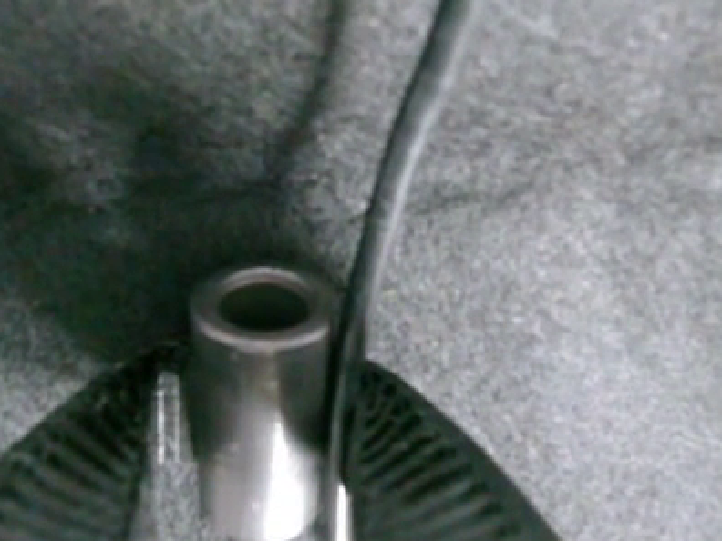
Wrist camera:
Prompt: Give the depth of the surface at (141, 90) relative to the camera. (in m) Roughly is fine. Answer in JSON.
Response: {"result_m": 0.11}

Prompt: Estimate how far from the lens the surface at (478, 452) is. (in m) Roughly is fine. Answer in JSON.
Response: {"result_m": 0.10}

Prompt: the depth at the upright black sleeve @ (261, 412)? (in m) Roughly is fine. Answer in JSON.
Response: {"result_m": 0.11}

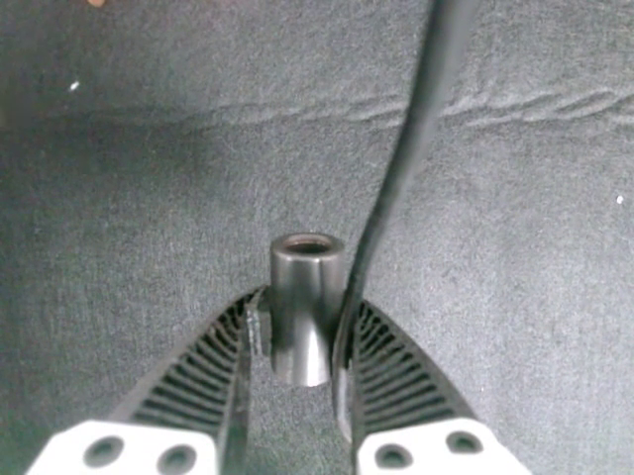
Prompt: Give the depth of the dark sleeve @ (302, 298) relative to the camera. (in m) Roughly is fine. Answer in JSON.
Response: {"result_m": 0.12}

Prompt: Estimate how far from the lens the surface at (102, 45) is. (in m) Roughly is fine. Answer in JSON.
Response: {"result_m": 0.21}

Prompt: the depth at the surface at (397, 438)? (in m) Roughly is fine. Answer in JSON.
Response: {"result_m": 0.08}

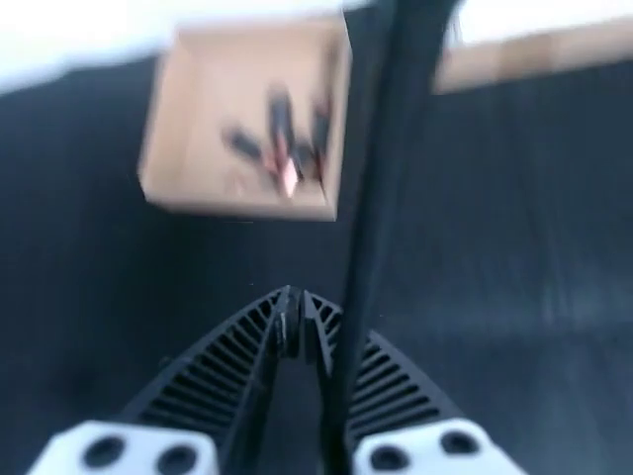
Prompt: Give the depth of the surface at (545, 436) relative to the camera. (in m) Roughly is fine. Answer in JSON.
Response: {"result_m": 0.29}

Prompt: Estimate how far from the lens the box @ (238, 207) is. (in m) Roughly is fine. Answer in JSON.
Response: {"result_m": 0.38}

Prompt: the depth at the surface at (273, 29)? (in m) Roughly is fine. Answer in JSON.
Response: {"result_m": 0.40}

